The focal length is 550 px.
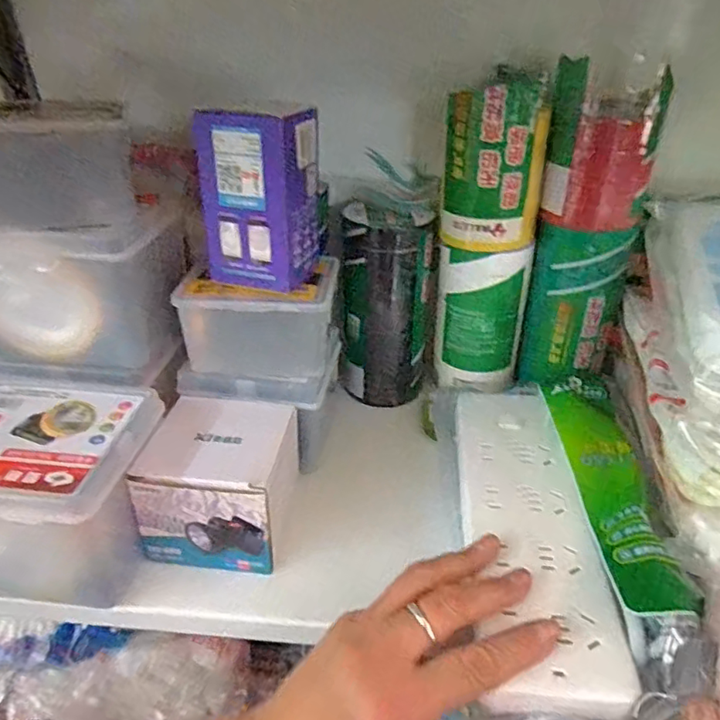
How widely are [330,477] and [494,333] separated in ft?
0.60

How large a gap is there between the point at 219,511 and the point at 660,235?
0.36 meters

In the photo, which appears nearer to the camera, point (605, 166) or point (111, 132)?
point (111, 132)

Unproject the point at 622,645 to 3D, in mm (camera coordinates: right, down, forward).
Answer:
(128, 139, 269)

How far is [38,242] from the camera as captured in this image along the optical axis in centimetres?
31.8

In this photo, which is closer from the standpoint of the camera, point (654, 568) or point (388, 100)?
point (654, 568)

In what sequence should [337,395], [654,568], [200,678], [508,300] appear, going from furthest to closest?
[200,678]
[337,395]
[508,300]
[654,568]

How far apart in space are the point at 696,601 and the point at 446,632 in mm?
127

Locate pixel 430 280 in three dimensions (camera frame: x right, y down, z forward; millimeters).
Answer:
(57, -65, 449)

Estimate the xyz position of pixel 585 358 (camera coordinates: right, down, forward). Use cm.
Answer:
(18.0, -0.1, 43.9)

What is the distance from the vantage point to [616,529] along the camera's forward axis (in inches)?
11.95

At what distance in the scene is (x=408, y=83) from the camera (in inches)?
17.60

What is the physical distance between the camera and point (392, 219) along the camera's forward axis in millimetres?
406

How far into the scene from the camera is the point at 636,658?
0.27 metres

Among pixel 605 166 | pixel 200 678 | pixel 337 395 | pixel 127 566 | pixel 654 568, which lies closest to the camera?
pixel 654 568

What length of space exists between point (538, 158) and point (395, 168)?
12.1 cm

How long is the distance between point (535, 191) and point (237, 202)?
0.670 feet

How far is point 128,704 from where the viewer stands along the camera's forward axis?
50.7 centimetres

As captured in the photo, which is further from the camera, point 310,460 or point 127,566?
point 310,460

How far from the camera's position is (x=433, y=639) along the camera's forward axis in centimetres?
25.5

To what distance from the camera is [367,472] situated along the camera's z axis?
0.48 metres

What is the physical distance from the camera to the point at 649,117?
348 millimetres

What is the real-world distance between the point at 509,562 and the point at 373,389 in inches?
7.91
